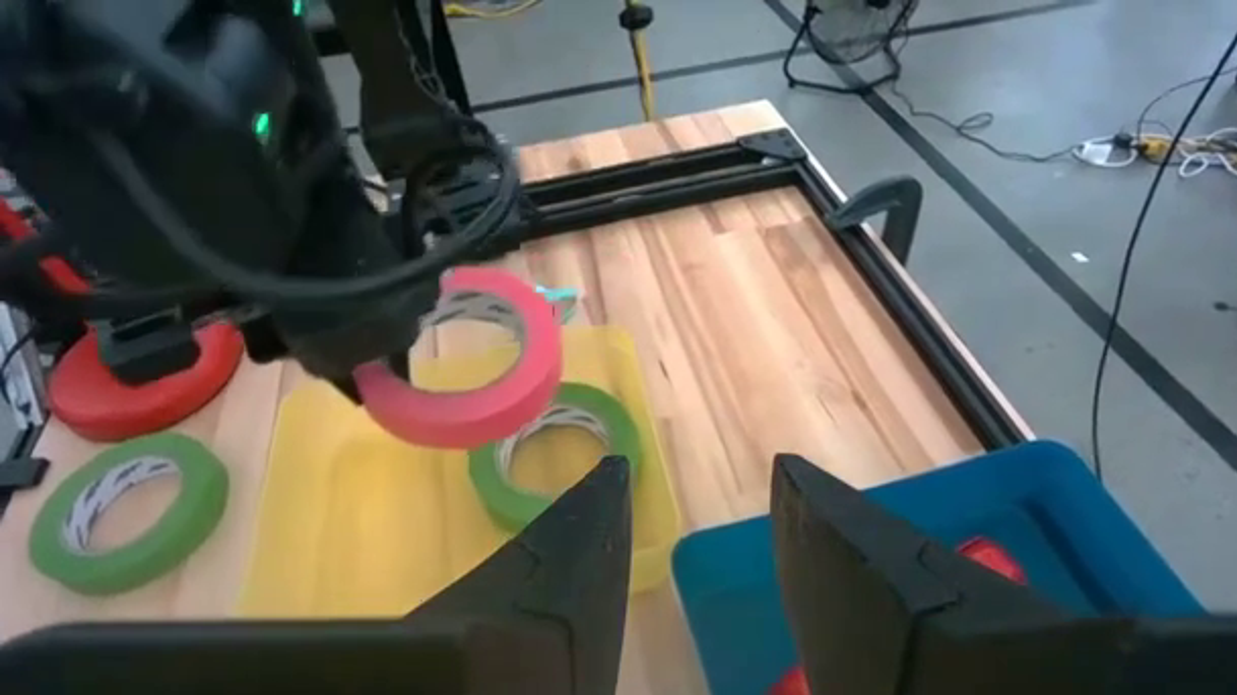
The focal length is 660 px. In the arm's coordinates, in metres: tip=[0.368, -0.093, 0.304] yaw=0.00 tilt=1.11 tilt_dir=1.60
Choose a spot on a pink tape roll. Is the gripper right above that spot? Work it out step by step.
Pink tape roll: pixel (458, 419)
Where the gripper would land: below the picture
Offset right in the picture ~ -0.120 m
Offset up in the picture ~ 0.156 m
Picture right, in the arm's axes = (cos(yaw), sin(yaw)) = (cos(0.00), sin(0.00)) = (1.000, 0.000)
Picture up, in the arm's axes = (-sin(yaw), cos(yaw)) = (0.000, 1.000)
Move = offset right * picture right + offset up * picture up = -0.120 * (1.000, 0.000) + 0.156 * (0.000, 1.000) = (-0.120, 0.156) m
Goal = tip + move = (0.368, -0.093) + (-0.120, 0.156) = (0.248, 0.063) m
Length of the move = sqrt((-0.120)**2 + 0.156**2) = 0.197 m
Lined up (within 0.02 m)? 0.197 >= 0.02, so no
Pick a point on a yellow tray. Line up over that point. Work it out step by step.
Yellow tray: pixel (376, 529)
Where the gripper would land: below the picture
Offset right in the picture ~ -0.224 m
Offset up in the picture ~ 0.176 m
Picture right, in the arm's axes = (cos(yaw), sin(yaw)) = (cos(0.00), sin(0.00)) = (1.000, 0.000)
Picture up, in the arm's axes = (-sin(yaw), cos(yaw)) = (0.000, 1.000)
Move = offset right * picture right + offset up * picture up = -0.224 * (1.000, 0.000) + 0.176 * (0.000, 1.000) = (-0.224, 0.176) m
Goal = tip + move = (0.368, -0.093) + (-0.224, 0.176) = (0.144, 0.083) m
Length of the move = sqrt((-0.224)**2 + 0.176**2) = 0.285 m
Already lined up (within 0.02 m)? 0.285 >= 0.02, so no
